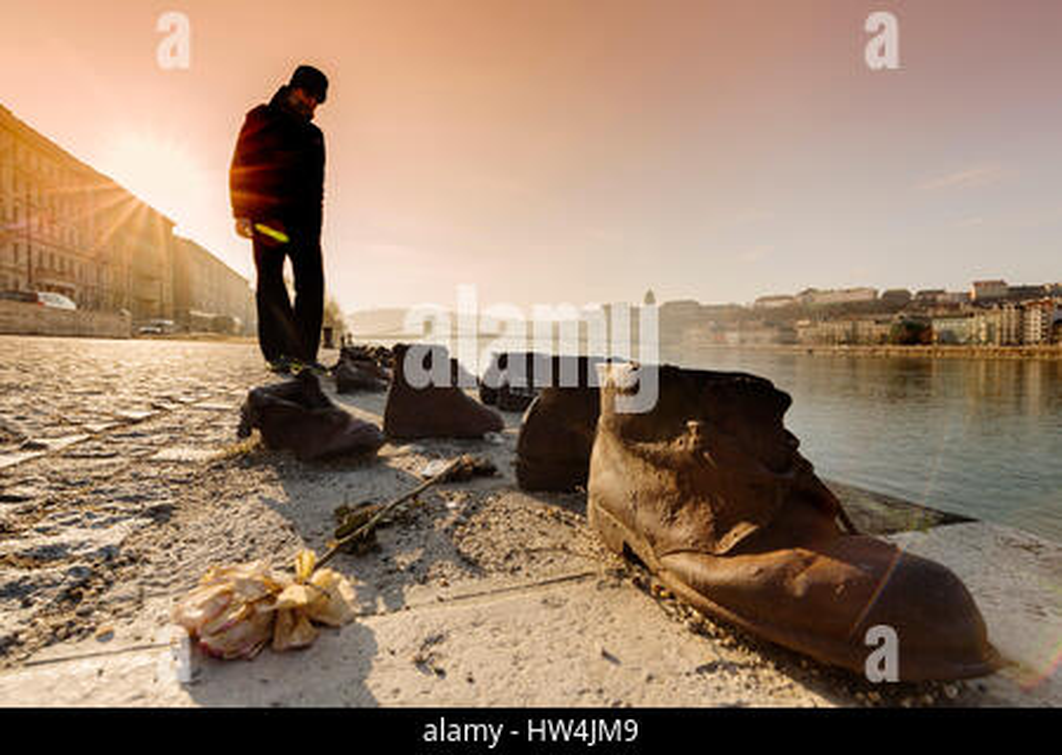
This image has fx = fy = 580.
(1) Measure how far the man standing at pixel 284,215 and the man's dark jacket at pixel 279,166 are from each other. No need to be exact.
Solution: 0.3 m
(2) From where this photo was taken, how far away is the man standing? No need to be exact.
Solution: 3.3 m
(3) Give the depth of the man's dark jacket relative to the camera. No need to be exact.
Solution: 3.2 m
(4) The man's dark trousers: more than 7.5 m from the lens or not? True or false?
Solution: false
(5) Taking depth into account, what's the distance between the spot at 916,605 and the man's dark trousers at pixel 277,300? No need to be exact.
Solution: 3.3 m
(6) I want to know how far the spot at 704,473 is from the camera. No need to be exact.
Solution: 1.7 m
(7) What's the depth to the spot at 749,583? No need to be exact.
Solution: 1.5 m
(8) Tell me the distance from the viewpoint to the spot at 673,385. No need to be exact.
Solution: 1.8 m
